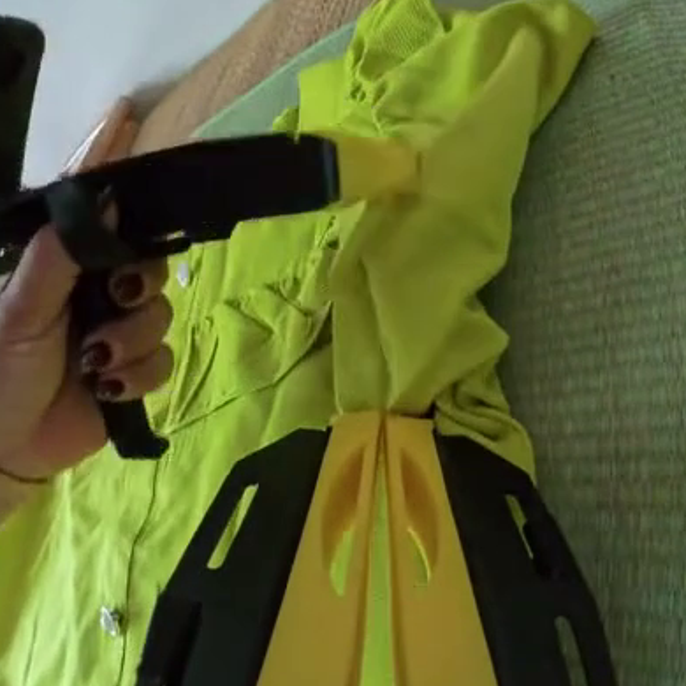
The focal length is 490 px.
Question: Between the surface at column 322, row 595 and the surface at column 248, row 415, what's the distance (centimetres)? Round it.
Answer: Around 18 cm.

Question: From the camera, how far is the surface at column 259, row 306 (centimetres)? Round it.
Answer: 28 cm or so.

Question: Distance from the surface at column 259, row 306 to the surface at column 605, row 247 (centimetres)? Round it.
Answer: ~18 cm

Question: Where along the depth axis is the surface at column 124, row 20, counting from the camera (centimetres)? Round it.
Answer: Around 70 cm.

